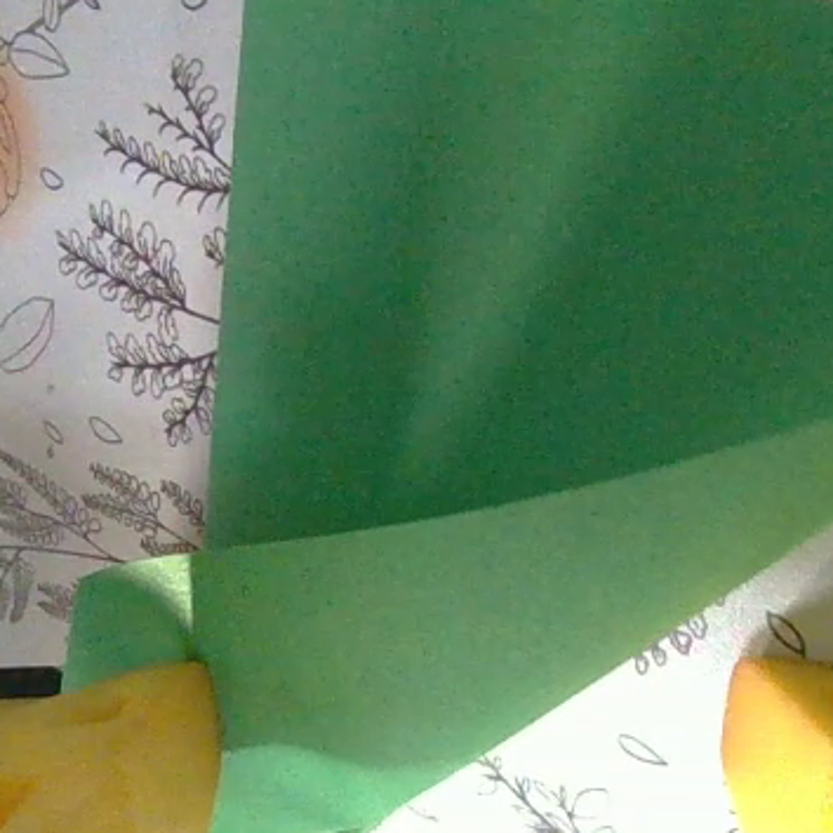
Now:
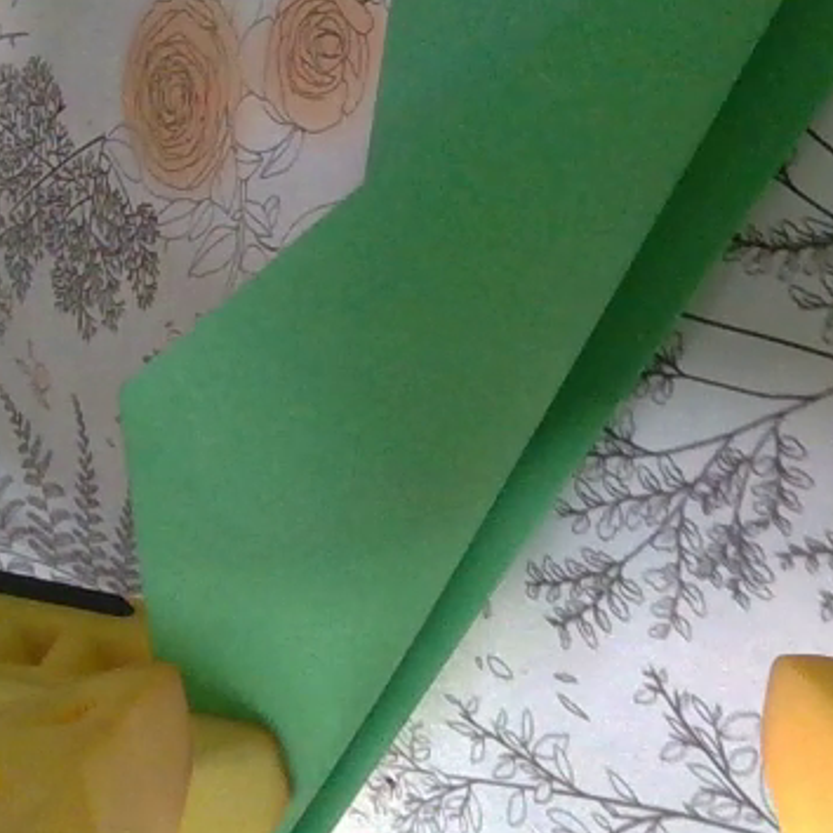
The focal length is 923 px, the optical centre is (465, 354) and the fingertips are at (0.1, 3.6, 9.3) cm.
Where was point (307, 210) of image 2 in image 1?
[6, 314]
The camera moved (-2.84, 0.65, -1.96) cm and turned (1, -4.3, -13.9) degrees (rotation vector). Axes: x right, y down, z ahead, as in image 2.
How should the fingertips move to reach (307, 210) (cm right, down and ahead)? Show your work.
Match in image 1: (6, 314)
Lens distortion: small
Corrected for the turn = (6, 314) rotated by (-1, 4.3, 13.9) degrees = (110, 234)
Shift in x = 110 − 307 = -197 px
Pixels from centre = 110 − 465 = -355 px
Depth = (focal length × move right − pixels from centre × move ahead) / shift = (923 × (-2.84) − (-355) × (-1.96)) / (-197) = (-2621.32 − 695.8) / (-197) = -3317.12 / (-197) = 16.8 cm
Right of the camera = (x − centre x) × depth / focal length = (307 − 465) × 16.8 / 923 = -2.9 cm
Down from the camera = (y − centre y) × depth / focal length = (210 − 354) × 16.8 / 923 = -2.6 cm
From the fingertips = (right, down, depth) − fingertips = (-2.9, -2.6, 16.8) − (0.1, 3.6, 9.3) = (-3.0, -6.2, 7.5) cm
Is that point where the fingertips would close? no
